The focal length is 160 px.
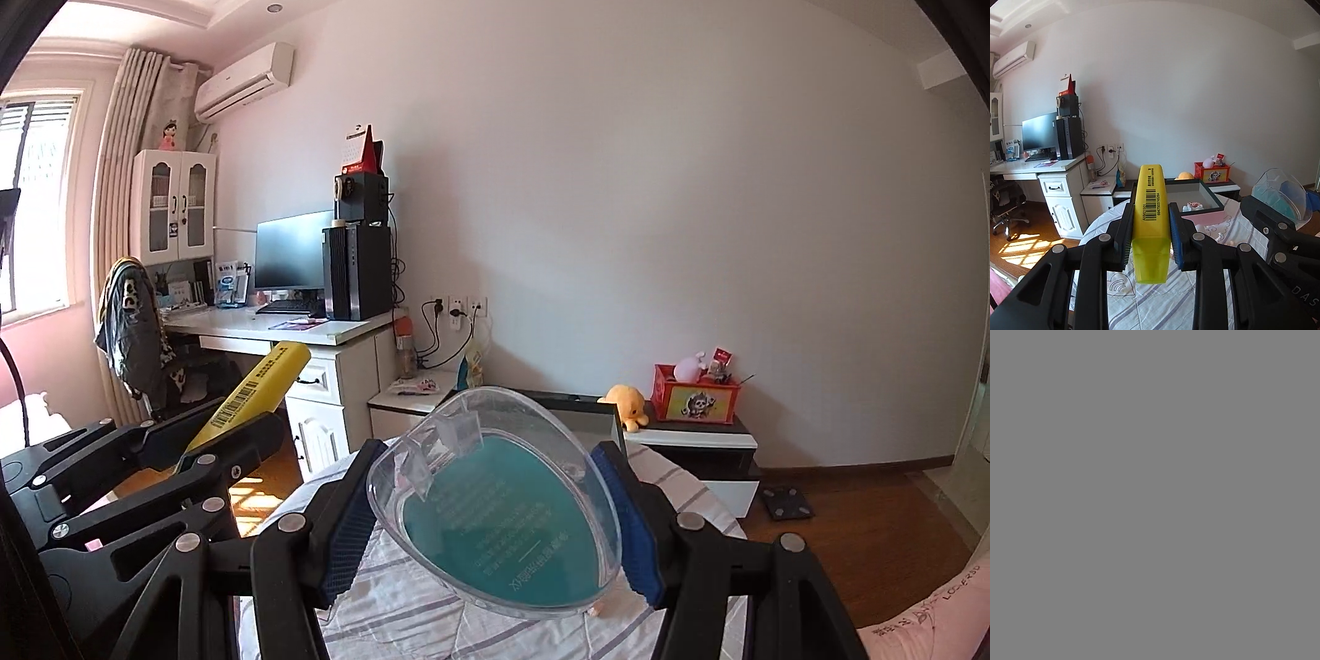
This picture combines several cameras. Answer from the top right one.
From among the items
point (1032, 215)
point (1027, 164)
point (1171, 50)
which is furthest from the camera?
point (1032, 215)

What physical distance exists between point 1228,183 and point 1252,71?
140.2 cm

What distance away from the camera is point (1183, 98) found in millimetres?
1459

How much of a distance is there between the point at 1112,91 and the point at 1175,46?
2.766ft

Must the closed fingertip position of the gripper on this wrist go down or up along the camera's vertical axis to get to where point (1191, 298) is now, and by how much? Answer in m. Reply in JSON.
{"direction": "down", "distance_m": 0.205}

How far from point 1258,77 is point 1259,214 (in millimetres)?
2122

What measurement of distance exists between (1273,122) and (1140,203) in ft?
7.218

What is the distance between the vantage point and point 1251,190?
69.50 inches

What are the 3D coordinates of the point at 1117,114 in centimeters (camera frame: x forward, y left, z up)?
(146.3, 36.5, 50.3)

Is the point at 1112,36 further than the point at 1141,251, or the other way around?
the point at 1112,36

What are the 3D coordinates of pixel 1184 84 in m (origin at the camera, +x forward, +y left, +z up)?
(1.422, -0.305, 0.821)

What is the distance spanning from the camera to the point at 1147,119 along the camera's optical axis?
1.494m

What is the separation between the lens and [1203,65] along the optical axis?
1.374 m

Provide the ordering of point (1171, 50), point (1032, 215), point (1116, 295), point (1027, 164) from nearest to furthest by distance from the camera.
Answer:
point (1116, 295), point (1027, 164), point (1171, 50), point (1032, 215)

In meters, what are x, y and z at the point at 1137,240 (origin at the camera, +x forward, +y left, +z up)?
(0.091, 0.011, -0.048)

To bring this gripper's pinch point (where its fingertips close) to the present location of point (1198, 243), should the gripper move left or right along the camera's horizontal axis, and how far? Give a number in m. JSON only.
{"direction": "right", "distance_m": 0.027}

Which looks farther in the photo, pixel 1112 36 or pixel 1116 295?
pixel 1112 36

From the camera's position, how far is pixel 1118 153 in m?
1.553

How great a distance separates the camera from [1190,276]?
255 millimetres

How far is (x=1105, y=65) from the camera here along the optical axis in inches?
52.22

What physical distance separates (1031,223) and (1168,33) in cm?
268.6

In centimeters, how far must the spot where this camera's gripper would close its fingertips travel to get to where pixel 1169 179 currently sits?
151.6

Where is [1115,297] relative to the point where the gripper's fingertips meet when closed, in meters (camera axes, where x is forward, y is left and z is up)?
(0.076, 0.066, -0.209)

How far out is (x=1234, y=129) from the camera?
5.107 ft

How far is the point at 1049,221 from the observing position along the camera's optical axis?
142.1 cm

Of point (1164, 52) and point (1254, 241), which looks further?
point (1164, 52)

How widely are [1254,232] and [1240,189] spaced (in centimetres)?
161.7
